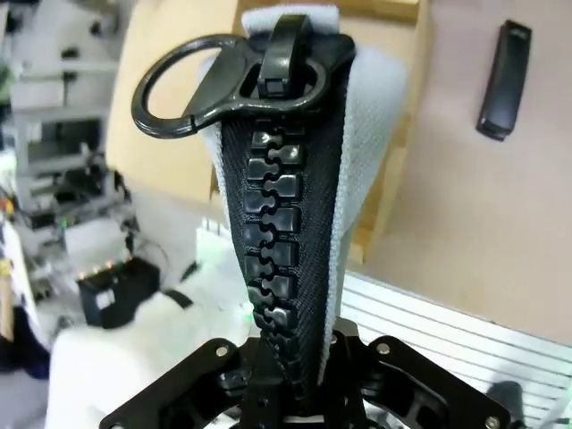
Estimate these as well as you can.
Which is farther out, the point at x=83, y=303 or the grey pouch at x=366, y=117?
The point at x=83, y=303 is farther.
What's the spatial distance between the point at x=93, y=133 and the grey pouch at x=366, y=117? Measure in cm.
225.4 cm
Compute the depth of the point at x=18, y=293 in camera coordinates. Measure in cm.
162.0 cm.
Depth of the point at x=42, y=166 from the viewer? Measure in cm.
Looks like 146.3 cm.
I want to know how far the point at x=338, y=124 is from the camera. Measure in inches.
I'd say 2.8 in.
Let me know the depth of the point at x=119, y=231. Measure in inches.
About 83.8 in from the camera.
